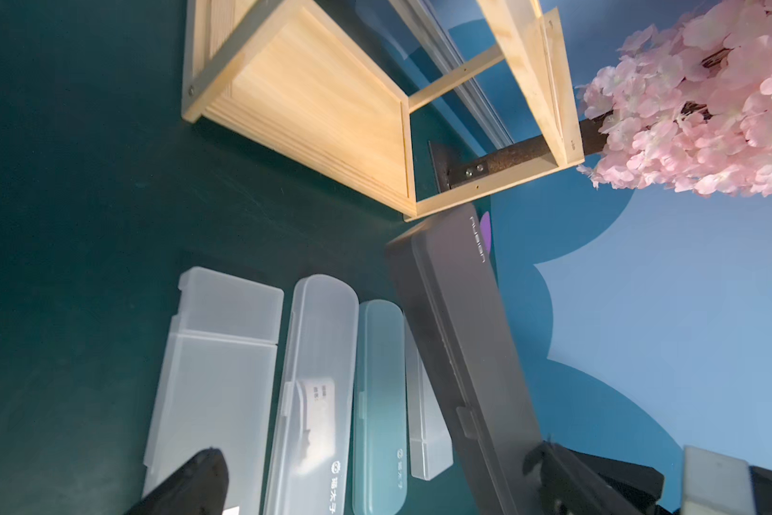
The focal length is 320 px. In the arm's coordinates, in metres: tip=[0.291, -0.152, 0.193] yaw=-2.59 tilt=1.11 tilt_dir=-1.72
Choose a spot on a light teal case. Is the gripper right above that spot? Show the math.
Light teal case: at (379, 405)
Spot straight below the gripper: (174, 407)
Offset right in the picture: about 0.201 m
Offset up in the picture: about -0.017 m
Picture right, in the arm's axes = (cos(yaw), sin(yaw)) = (cos(-2.59), sin(-2.59)) = (-0.852, -0.524)
Picture up, in the arm's axes = (-sin(yaw), cos(yaw)) = (0.524, -0.852)
Move = offset right * picture right + offset up * picture up = 0.201 * (-0.852, -0.524) + (-0.017) * (0.524, -0.852) = (-0.180, -0.091) m
Target = tip + move = (0.291, -0.152) + (-0.180, -0.091) = (0.111, -0.243) m
Distance to move = sqrt((-0.180)^2 + (-0.091)^2) = 0.202 m
Lined up (within 0.02 m)? 0.202 >= 0.02, so no
